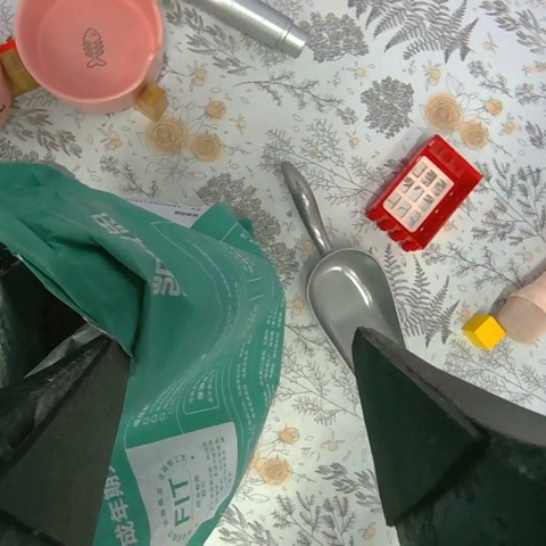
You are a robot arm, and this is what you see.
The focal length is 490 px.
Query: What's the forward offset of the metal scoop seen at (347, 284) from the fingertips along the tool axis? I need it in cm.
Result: 23.5 cm along the approach axis.
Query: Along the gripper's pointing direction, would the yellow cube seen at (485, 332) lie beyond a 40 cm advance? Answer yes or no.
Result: no
